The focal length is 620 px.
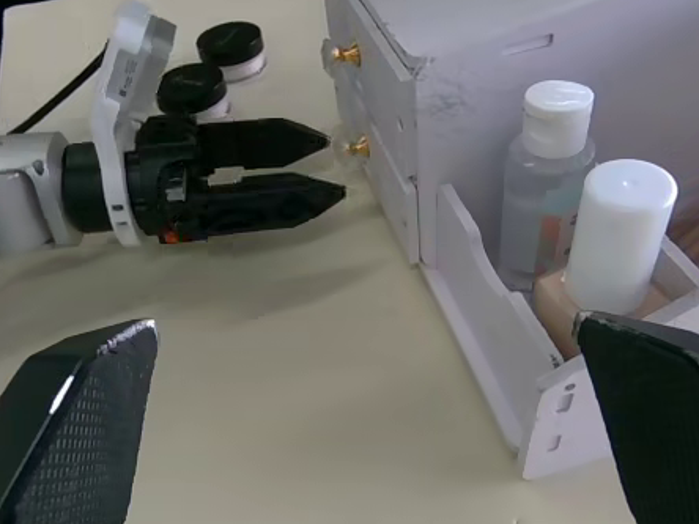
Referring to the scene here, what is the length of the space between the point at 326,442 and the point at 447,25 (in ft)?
0.55

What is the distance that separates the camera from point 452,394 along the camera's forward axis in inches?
10.23

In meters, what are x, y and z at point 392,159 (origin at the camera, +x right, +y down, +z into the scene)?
(0.019, -0.045, 0.278)

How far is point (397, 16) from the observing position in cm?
25.1

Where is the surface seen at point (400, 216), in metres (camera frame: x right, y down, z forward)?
(0.023, -0.021, 0.288)

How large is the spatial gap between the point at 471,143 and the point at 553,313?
0.07m

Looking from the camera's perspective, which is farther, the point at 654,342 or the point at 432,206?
the point at 432,206

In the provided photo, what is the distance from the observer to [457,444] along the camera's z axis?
9.56 inches

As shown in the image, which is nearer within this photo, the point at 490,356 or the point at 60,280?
the point at 490,356

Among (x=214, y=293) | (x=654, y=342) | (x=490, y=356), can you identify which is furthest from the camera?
(x=214, y=293)

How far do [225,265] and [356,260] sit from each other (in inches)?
2.75

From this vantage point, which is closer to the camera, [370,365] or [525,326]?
[525,326]

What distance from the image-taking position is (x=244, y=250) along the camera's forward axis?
1.099ft

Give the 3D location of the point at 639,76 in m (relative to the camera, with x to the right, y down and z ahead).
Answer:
(0.110, -0.070, 0.243)

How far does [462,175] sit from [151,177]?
13.7cm

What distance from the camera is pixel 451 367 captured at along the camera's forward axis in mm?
269

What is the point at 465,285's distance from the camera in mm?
255

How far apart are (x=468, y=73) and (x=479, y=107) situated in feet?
0.05

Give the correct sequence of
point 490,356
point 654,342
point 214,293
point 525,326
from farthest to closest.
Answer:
point 214,293, point 490,356, point 525,326, point 654,342

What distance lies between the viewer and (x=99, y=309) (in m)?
0.32

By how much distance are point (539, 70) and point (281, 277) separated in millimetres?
157

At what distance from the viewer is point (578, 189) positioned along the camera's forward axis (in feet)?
0.72

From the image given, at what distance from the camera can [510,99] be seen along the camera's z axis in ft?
0.76
